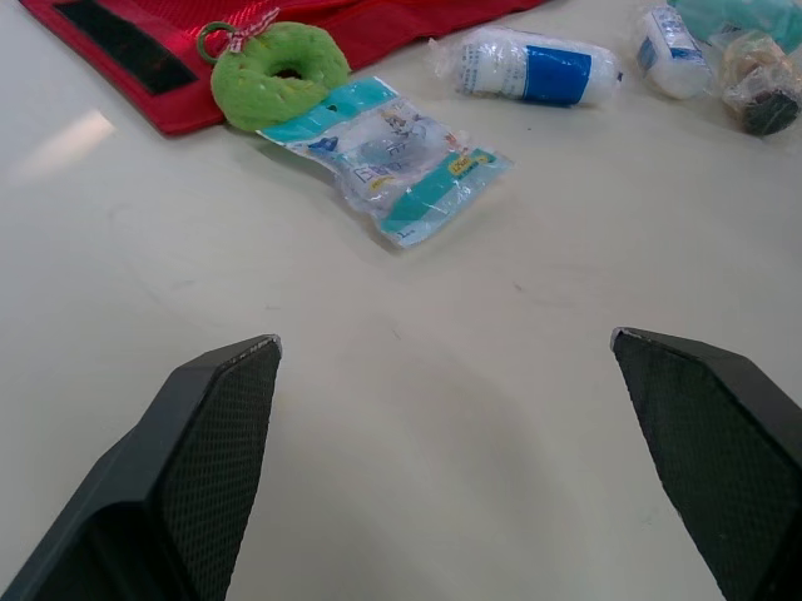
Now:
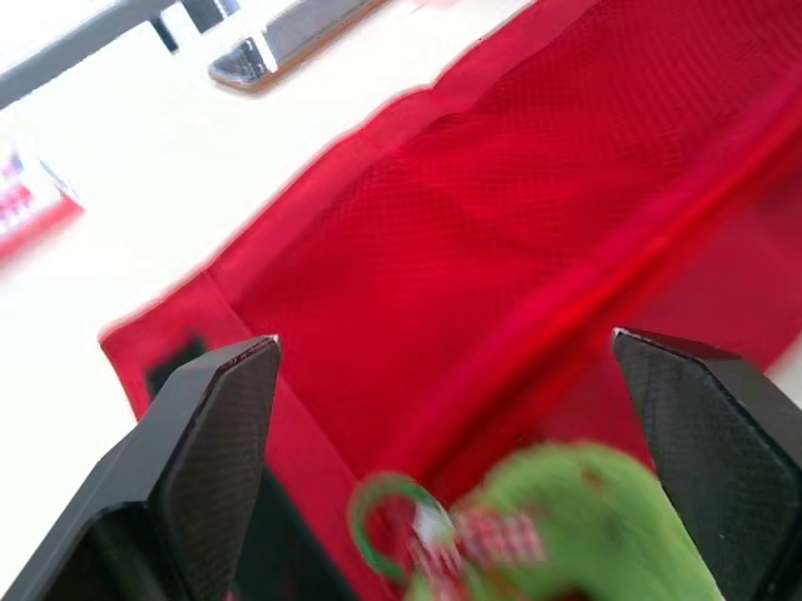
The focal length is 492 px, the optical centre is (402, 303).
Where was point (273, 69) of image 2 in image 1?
out of view
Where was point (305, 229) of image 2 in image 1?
out of view
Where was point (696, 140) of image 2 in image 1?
out of view
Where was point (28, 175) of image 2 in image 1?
out of view
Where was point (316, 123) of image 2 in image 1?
out of view
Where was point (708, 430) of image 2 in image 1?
on the gripper
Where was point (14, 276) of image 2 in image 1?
out of view
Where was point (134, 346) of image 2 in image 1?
out of view
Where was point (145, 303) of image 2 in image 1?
out of view
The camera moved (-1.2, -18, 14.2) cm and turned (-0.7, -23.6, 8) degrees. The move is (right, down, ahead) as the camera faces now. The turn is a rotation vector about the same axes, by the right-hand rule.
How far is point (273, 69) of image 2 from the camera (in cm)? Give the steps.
Same point in image 1: out of view, so can't triangulate
Estimated depth ~ 31.7 cm
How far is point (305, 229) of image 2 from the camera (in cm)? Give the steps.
Same point in image 1: out of view, so can't triangulate
Estimated depth ~ 18.9 cm
